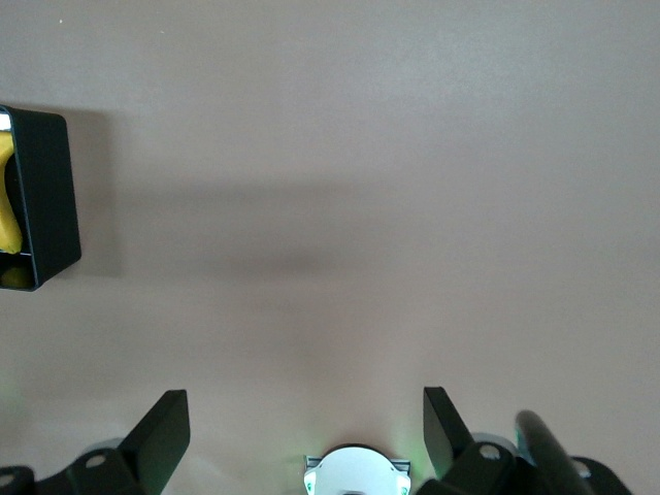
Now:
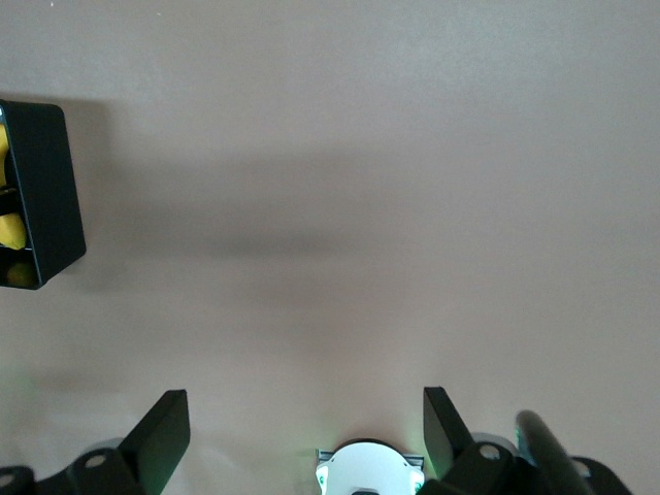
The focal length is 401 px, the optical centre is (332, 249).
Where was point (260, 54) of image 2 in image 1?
[256, 70]
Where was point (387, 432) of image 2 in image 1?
[374, 437]
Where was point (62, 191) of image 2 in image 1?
[61, 196]
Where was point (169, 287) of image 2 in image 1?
[162, 292]
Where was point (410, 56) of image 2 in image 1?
[395, 75]
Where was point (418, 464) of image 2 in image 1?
[404, 469]
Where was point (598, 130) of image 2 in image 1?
[567, 145]
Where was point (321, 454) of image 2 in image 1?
[309, 460]
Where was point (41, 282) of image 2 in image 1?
[38, 283]
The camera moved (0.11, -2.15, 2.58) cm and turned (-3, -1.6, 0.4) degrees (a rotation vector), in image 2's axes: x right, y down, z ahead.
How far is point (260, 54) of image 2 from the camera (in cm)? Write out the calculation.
In image 1: (256, 70)
Lens distortion: small
Corrected for the turn = (256, 70) rotated by (3, 1.6, -0.4) degrees = (264, 46)
Disparity in y = 46 − 54 = -8 px, too small to triangulate
Estimated depth ≈ 48.4 cm
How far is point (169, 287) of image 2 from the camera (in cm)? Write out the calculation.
In image 1: (162, 292)
Lens distortion: small
Corrected for the turn = (162, 292) rotated by (3, 1.6, -0.4) degrees = (176, 272)
Disparity in y = 272 − 287 = -15 px
Pixels from centre = 272 − 249 = 23 px
Depth = (focal length × move down − pixels from centre × move ahead) / disparity = (401 × (-2.15) − 23 × 2.58) / (-15) = (-862.15 − 59.34) / (-15) = -921.49 / (-15) = 61.4 cm
